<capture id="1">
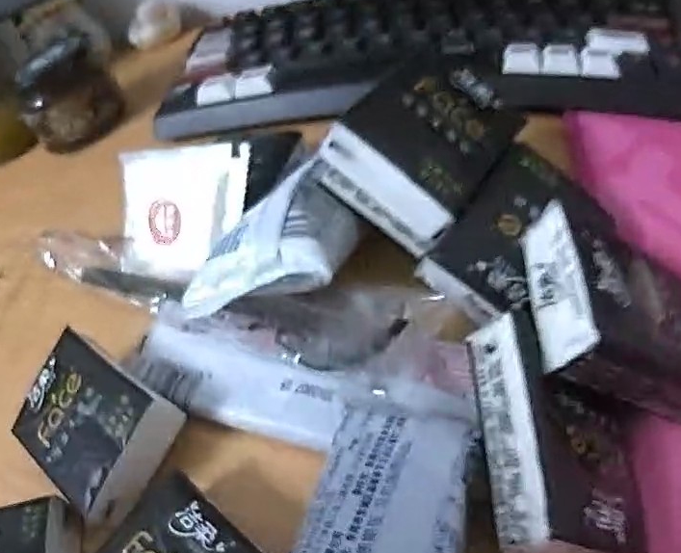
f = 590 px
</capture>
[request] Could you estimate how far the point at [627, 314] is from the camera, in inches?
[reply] 5.6
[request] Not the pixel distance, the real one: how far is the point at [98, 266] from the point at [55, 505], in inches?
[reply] 4.5
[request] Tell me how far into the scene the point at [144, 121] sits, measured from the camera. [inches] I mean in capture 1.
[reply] 14.1
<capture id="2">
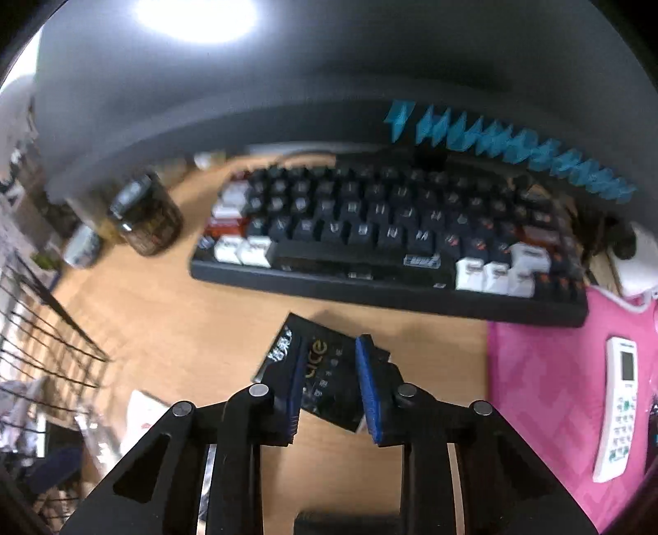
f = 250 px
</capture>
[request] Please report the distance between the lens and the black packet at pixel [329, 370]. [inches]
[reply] 4.7
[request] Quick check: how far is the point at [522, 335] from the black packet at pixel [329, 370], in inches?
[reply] 5.1
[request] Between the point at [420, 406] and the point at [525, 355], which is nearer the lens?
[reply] point at [420, 406]
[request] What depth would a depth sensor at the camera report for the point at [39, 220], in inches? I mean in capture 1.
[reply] 12.5
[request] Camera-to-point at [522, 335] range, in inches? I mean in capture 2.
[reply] 5.1
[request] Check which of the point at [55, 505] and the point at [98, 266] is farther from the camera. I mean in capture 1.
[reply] point at [98, 266]
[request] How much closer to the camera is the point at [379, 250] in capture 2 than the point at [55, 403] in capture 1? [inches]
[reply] 1.9
